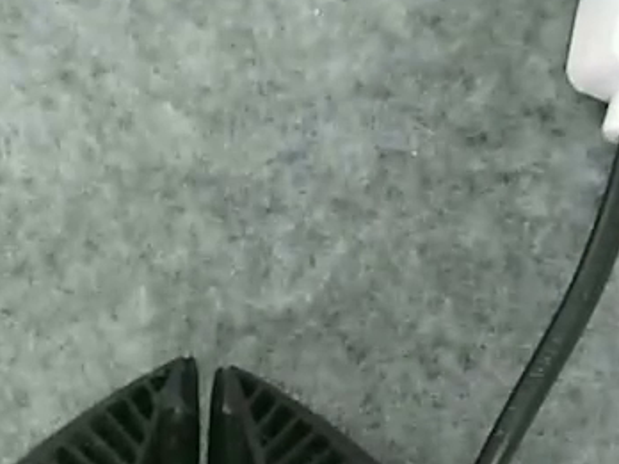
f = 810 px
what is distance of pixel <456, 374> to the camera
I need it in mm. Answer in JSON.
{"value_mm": 146}
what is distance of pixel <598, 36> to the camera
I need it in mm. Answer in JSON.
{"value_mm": 145}
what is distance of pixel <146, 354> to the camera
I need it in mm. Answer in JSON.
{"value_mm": 134}
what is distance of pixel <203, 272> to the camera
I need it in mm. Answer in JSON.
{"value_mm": 138}
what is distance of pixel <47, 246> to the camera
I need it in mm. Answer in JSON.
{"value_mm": 133}
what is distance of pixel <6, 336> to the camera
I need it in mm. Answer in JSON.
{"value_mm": 130}
